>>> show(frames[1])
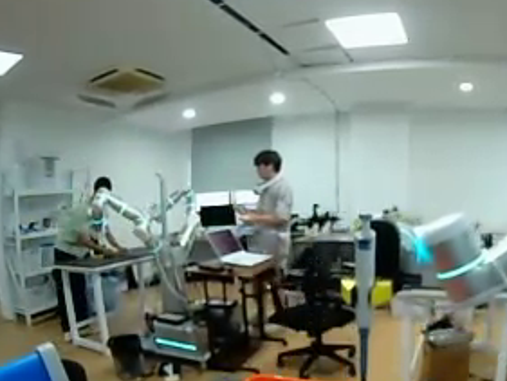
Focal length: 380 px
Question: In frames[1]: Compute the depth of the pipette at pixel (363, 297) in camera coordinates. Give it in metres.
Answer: 0.46 m from the camera.

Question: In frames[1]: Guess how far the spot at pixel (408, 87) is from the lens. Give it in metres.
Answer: Its depth is about 4.19 m.

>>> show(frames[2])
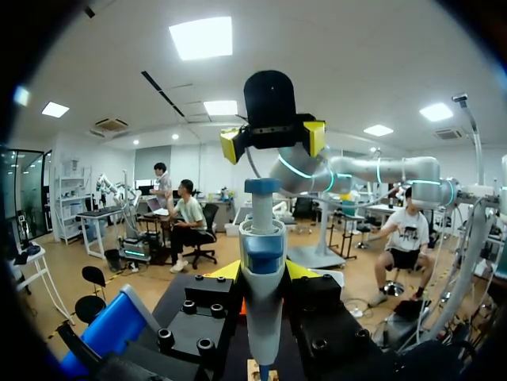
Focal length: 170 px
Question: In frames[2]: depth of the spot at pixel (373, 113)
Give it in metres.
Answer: Roughly 2.48 m from the viewpoint.

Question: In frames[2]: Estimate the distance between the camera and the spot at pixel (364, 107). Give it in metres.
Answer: Around 2.33 m.

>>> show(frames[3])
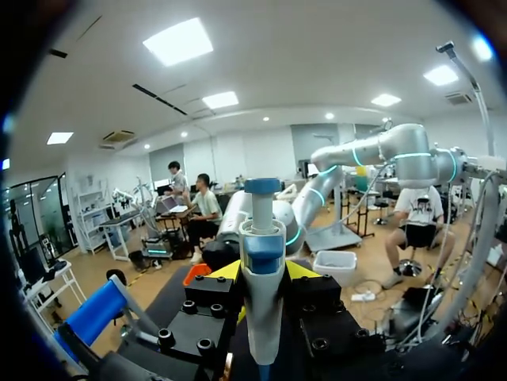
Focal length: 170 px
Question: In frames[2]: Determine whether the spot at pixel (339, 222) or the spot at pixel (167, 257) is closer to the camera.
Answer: Looks like the spot at pixel (167, 257).

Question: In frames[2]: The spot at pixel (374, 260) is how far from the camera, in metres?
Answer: Around 2.26 m.

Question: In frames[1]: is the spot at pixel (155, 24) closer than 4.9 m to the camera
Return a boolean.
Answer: True

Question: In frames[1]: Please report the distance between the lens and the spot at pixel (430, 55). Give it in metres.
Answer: 3.40 m, roughly.

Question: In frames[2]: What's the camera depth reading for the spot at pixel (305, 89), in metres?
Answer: Maybe 2.15 m.

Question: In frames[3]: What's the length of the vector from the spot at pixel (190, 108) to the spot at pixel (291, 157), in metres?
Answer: Approximately 3.45 m.

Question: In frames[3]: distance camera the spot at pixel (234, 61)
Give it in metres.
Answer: About 1.60 m from the camera.

